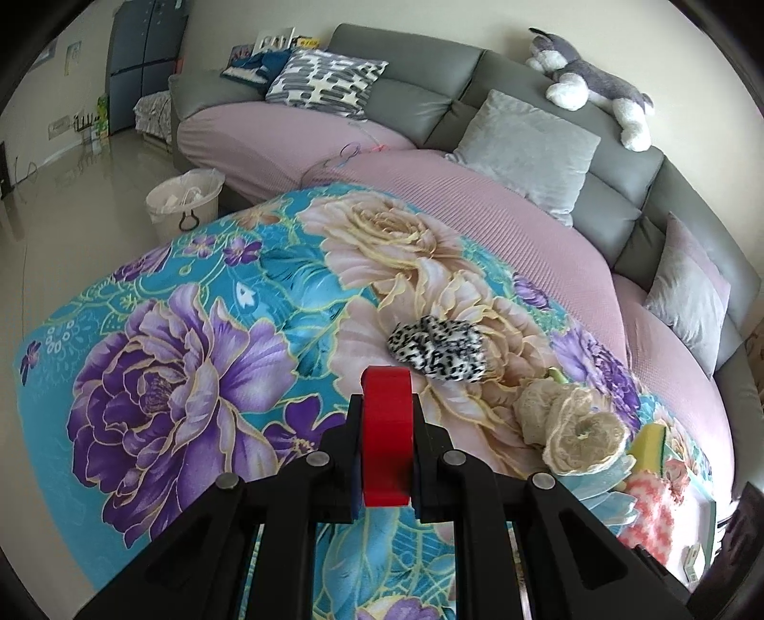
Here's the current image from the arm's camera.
Q: If someone said the black-and-white scrunchie at (444,349) is farther from the camera than the red tape roll at (388,408), would they be right or wrong?
A) right
B) wrong
A: A
Q: From a fixed spot the same distance from both, which of the black-and-white scrunchie at (444,349) or the red tape roll at (388,408) would need more zoom to fill the frame?
A) the red tape roll
B) the black-and-white scrunchie
A: A
Q: Stretching a string straight from the camera to each, which of the black-and-white scrunchie at (444,349) or the red tape roll at (388,408) needs less string?
A) the red tape roll
B) the black-and-white scrunchie
A: A
Q: When packing a bag, which of the red tape roll at (388,408) or the black-and-white scrunchie at (444,349) is the bulkier item to fit in?
A) the black-and-white scrunchie
B) the red tape roll
A: A
